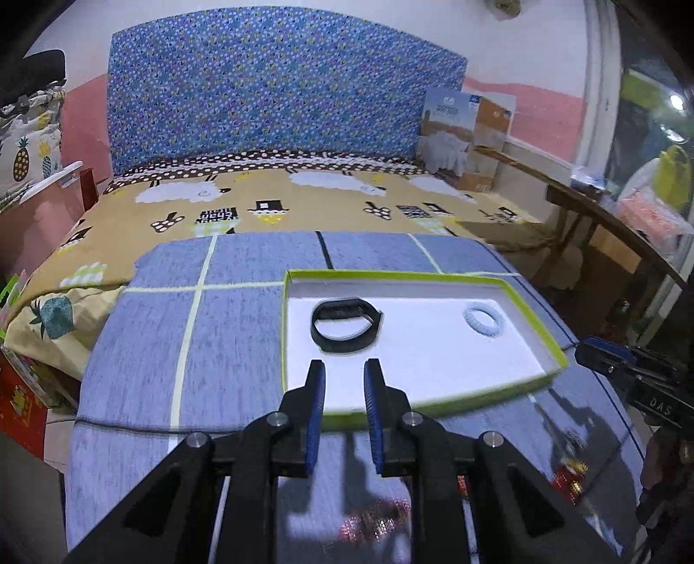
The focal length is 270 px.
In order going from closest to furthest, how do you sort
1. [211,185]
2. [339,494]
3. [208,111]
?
[339,494] < [211,185] < [208,111]

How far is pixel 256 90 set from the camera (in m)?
0.919

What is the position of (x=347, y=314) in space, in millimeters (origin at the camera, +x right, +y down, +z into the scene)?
(4, 16, 261)

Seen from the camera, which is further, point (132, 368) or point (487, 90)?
point (487, 90)

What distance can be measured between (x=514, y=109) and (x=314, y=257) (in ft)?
5.237

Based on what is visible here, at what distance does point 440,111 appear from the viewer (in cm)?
108.5

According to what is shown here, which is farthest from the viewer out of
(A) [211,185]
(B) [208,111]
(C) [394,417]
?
(B) [208,111]

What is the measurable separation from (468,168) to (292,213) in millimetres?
991

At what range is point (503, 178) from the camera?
3.915ft

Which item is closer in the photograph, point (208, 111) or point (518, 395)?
point (518, 395)

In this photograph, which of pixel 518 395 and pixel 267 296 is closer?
pixel 518 395

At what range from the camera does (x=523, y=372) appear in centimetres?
23.1

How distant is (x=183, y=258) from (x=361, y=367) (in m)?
0.270

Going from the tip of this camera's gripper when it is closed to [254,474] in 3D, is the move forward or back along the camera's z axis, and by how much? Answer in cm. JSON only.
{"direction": "back", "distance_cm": 7.7}

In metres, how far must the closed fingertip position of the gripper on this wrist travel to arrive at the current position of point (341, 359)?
0.095

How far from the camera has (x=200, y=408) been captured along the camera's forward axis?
16.6 centimetres

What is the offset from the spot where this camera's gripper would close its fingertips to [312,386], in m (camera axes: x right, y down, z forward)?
(-0.011, -0.001, -0.032)

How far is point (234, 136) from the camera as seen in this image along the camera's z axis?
1036 mm

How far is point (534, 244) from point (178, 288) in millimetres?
977

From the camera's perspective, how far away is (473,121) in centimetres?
93.5

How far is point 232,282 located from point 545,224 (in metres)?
1.300

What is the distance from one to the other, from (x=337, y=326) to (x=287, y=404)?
6.61 inches

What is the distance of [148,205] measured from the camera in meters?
0.601

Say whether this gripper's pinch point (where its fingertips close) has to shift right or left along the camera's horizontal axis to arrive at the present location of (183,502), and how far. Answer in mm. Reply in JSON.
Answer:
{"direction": "left", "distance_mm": 38}

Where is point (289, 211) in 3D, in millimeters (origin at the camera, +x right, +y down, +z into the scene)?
(-134, -216, 634)

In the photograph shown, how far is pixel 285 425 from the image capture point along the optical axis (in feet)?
0.242

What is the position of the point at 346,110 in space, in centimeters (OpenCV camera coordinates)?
(1.9, -96.5, 113.0)
